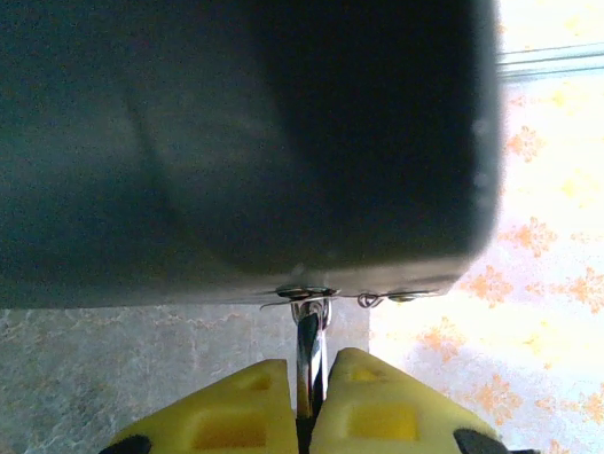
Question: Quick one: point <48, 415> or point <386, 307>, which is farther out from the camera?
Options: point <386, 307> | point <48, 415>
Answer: point <386, 307>

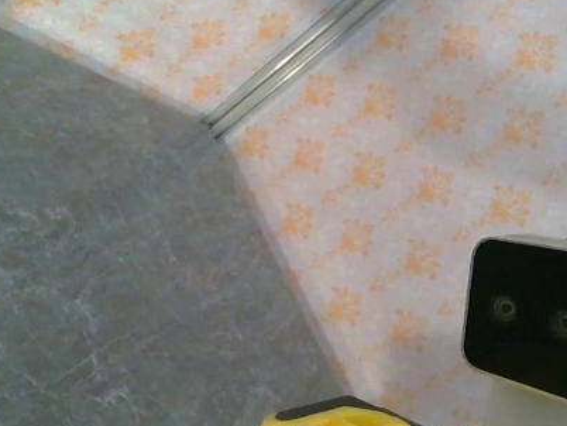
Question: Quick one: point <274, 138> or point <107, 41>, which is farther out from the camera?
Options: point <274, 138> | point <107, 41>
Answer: point <274, 138>

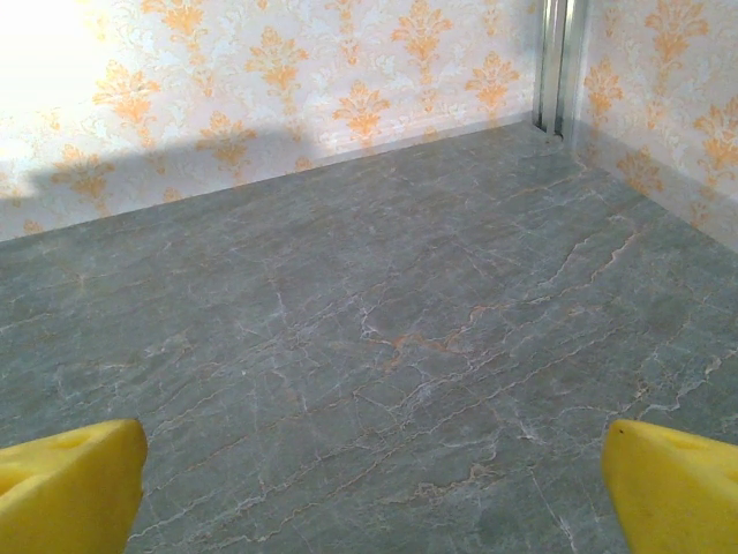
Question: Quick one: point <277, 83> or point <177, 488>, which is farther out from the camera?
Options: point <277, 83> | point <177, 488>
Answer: point <277, 83>

